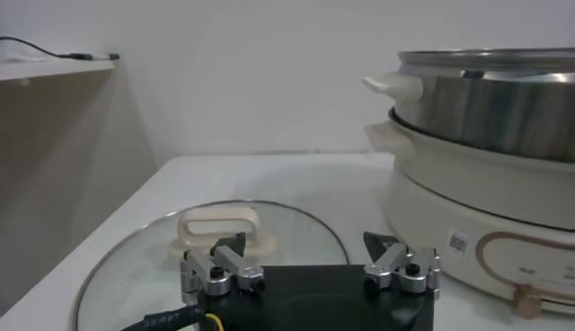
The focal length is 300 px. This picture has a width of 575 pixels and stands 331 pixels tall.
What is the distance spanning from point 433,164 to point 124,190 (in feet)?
2.23

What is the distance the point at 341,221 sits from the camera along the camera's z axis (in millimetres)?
415

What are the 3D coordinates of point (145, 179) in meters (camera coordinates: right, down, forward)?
(-0.342, 0.026, 0.691)

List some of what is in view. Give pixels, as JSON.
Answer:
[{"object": "lid handle", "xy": [218, 231]}]

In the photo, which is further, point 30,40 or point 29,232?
point 29,232

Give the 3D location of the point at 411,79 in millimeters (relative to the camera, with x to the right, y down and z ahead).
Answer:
(120, -87, 290)

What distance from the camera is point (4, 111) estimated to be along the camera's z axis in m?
0.63

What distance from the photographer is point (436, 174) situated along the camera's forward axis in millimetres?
290

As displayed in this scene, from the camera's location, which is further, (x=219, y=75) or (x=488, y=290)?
(x=219, y=75)

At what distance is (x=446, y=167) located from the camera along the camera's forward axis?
0.28 m

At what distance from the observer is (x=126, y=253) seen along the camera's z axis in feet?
1.16

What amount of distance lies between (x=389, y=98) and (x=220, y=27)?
1.216 ft

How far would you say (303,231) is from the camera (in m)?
0.39

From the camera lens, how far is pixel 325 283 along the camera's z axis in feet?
0.52

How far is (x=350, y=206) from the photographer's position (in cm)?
45.2

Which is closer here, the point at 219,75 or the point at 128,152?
the point at 219,75

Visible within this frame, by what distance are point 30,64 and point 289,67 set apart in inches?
17.04

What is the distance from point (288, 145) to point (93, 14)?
461 mm
